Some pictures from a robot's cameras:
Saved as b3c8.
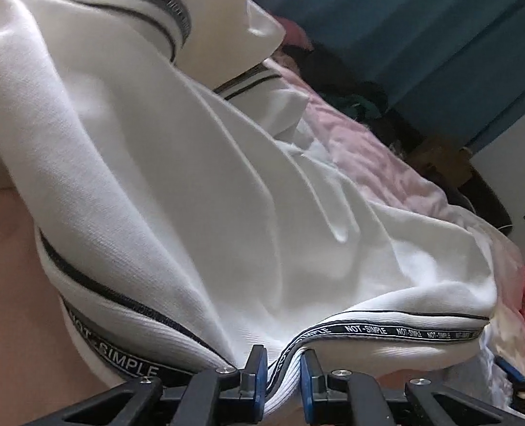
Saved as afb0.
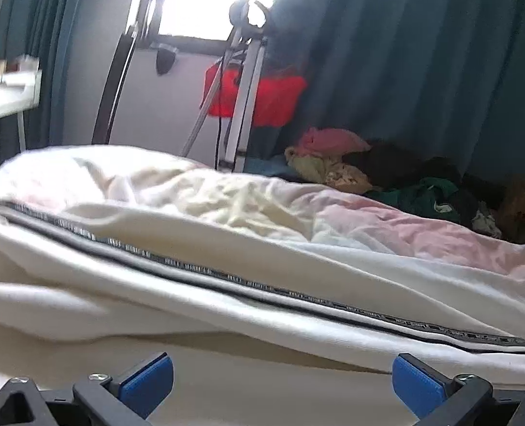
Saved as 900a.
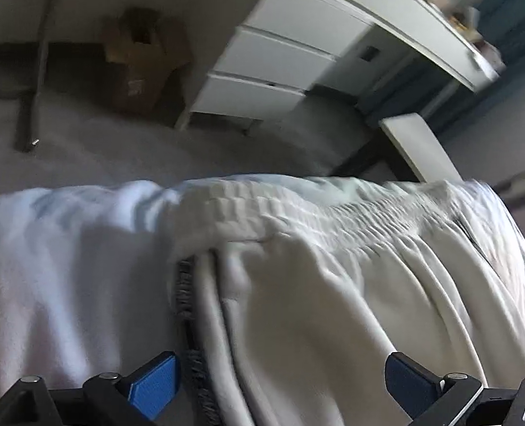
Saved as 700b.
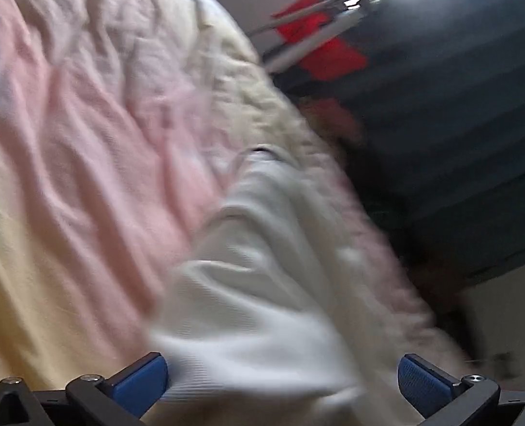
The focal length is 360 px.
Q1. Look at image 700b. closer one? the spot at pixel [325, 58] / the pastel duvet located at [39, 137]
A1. the pastel duvet located at [39, 137]

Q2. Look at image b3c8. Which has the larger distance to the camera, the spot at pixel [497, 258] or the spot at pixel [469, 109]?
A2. the spot at pixel [469, 109]

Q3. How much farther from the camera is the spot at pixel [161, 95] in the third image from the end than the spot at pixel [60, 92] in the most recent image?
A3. 4.8 ft

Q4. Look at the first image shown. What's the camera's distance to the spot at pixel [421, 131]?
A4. ~6.0 ft

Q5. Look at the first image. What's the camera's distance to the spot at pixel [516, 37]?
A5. ~4.6 ft

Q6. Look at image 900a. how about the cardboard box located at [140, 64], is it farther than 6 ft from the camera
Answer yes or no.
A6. no

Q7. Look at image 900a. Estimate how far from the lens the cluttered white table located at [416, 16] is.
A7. ~3.2 ft

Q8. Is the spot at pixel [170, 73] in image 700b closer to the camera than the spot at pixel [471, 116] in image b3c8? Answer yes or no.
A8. yes

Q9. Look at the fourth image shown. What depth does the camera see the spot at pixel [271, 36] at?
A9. ~4.2 ft

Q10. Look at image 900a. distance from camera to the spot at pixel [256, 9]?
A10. ~2.7 ft

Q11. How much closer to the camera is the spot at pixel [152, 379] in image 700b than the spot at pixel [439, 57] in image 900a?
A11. 3.6 ft

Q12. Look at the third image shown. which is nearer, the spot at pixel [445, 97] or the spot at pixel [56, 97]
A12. the spot at pixel [56, 97]

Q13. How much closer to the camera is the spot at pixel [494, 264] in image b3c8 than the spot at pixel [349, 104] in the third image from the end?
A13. 2.6 ft

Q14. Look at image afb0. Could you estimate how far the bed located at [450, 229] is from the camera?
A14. ~2.0 ft

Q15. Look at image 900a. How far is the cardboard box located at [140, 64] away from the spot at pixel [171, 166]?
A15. ~1.1 ft

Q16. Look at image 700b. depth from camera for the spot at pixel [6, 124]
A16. ~0.6 ft

